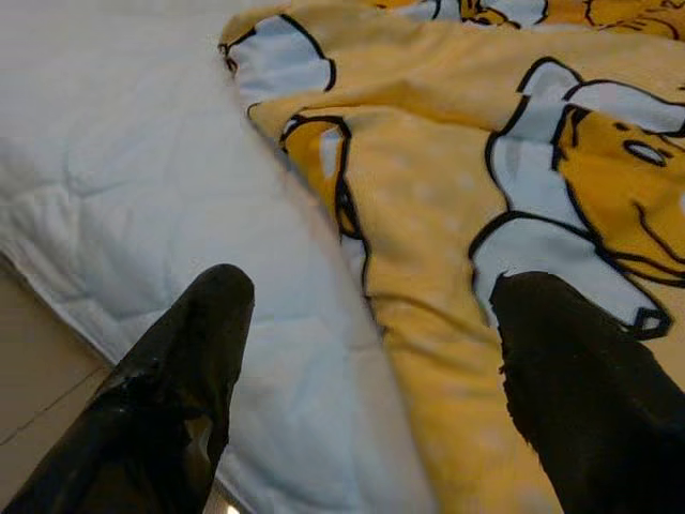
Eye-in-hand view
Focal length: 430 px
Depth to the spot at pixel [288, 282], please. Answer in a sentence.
It's roughly 282 mm from the lens.

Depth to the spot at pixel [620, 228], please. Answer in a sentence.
It's roughly 270 mm from the lens.

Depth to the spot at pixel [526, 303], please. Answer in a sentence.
It's roughly 88 mm from the lens.

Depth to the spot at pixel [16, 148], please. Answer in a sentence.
It's roughly 412 mm from the lens.

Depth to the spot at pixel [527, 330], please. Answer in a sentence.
It's roughly 86 mm from the lens.

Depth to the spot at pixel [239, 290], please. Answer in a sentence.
It's roughly 98 mm from the lens.

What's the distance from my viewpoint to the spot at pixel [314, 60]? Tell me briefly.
Maybe 401 mm.

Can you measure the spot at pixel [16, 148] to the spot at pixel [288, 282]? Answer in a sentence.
The distance is about 328 mm.

